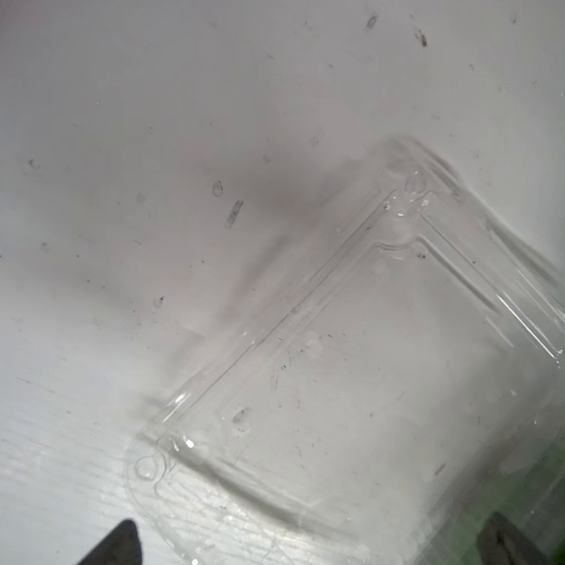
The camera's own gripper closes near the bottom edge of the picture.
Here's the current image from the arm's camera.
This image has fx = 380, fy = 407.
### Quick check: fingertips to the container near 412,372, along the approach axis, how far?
~4 in

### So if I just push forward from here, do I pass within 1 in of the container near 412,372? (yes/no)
no

